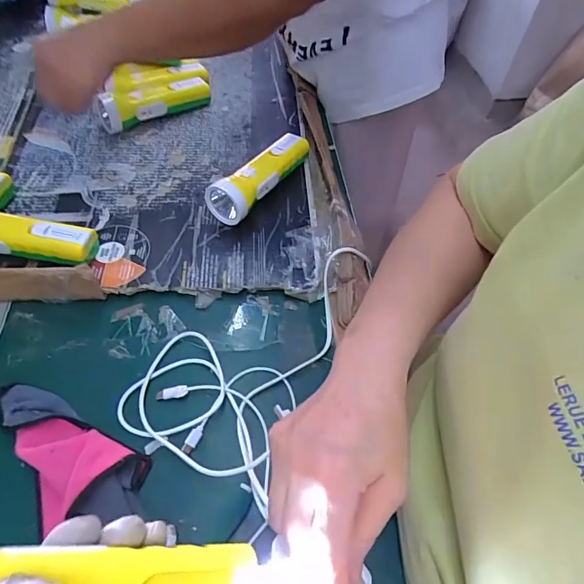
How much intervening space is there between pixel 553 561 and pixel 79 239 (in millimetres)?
464

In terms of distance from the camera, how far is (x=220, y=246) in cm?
49.2

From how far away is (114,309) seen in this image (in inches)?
17.35

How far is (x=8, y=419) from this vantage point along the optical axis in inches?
13.91

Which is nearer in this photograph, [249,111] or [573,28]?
[249,111]

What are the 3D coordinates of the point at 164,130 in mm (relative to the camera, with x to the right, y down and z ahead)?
(-190, -240, 618)

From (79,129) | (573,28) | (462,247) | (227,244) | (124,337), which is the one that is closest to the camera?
(462,247)

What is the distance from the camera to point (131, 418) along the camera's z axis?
37.7 cm

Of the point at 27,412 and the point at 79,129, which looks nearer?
the point at 27,412

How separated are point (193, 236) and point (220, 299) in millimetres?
94

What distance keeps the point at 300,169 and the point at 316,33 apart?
0.199 metres

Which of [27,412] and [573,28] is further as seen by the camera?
[573,28]

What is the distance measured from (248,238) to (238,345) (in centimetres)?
14.1

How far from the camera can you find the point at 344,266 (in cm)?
45.1

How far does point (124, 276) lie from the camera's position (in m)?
0.454

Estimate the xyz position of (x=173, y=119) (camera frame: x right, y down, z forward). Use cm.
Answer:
(-18.2, -26.5, 63.8)

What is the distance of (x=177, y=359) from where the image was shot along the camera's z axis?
16.28 inches

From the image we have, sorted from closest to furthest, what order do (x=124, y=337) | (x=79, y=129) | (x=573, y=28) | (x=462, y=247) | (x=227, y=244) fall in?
(x=462, y=247)
(x=124, y=337)
(x=227, y=244)
(x=79, y=129)
(x=573, y=28)

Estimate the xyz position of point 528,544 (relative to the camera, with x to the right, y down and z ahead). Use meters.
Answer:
(0.114, 0.122, 0.201)

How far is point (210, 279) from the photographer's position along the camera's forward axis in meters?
0.463

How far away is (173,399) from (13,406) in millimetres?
135

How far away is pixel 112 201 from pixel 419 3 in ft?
1.596

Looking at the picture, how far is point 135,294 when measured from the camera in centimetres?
44.9
